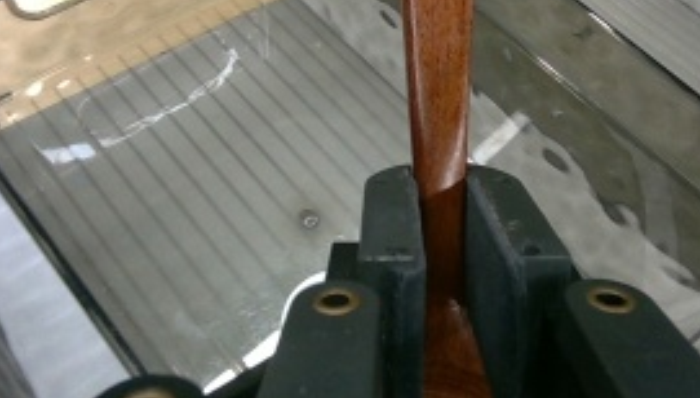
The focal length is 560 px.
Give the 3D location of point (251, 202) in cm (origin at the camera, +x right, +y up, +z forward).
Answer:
(-3.9, -0.1, 23.2)

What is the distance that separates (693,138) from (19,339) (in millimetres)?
247

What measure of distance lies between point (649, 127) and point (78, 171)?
0.735 ft

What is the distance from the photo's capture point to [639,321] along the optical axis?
6.3cm

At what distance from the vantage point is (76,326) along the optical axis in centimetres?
20.8

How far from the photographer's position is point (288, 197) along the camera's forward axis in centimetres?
23.5

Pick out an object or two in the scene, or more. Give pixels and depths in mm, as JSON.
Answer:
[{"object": "wooden spoon", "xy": [437, 58], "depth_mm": 86}]

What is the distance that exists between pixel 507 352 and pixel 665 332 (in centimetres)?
2.2

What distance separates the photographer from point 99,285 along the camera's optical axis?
0.213 meters

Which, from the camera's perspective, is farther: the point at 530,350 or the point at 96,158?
the point at 96,158

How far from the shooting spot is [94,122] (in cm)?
24.3

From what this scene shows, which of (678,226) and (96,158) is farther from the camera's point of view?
(96,158)

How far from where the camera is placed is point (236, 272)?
21.9cm

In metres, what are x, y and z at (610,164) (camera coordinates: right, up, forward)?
(0.089, 0.012, 0.184)

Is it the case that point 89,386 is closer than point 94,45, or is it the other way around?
point 89,386

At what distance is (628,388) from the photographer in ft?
0.173

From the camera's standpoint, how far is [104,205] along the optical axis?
22.7cm

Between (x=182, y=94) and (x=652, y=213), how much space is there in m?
0.197
